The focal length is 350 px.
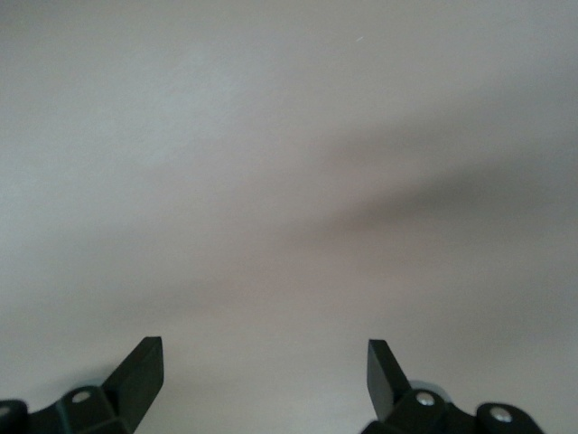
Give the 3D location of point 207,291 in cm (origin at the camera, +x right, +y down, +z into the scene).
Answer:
(-10.5, 9.1, 43.7)

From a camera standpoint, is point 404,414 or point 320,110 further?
point 320,110

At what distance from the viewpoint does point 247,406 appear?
48.9 centimetres

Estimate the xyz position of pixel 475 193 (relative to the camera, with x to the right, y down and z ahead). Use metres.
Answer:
(0.197, -0.026, 0.372)

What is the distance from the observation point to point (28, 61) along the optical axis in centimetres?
36.8

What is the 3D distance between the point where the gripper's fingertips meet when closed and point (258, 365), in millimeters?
333

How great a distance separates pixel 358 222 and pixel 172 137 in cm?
22.7

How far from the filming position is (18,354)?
0.50 metres

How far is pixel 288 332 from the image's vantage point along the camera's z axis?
1.461 feet

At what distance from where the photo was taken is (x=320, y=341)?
17.55 inches

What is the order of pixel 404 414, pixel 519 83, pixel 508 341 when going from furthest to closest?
pixel 508 341 → pixel 519 83 → pixel 404 414

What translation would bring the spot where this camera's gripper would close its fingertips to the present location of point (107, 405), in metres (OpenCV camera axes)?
(-0.045, -0.003, -0.058)

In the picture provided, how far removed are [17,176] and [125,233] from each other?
14.1 centimetres

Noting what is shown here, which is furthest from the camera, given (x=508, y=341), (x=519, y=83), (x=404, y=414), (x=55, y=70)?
(x=508, y=341)

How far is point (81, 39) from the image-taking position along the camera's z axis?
0.36 metres

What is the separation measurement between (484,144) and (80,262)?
1.609 feet

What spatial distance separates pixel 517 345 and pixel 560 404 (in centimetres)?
10.8

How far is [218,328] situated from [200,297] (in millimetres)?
49

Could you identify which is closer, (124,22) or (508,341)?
(124,22)

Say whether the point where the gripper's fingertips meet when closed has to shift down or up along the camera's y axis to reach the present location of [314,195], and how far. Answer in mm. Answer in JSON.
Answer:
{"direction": "up", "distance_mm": 85}

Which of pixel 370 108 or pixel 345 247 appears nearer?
pixel 370 108

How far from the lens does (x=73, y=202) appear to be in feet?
1.36

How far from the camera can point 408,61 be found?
0.34m

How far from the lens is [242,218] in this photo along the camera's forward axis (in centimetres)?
40.3

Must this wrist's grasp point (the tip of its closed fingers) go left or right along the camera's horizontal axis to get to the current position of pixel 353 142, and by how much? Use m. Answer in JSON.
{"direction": "right", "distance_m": 0.076}

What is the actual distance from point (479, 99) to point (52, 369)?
64.6cm

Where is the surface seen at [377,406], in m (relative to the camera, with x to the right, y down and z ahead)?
(0.032, 0.071, 0.131)
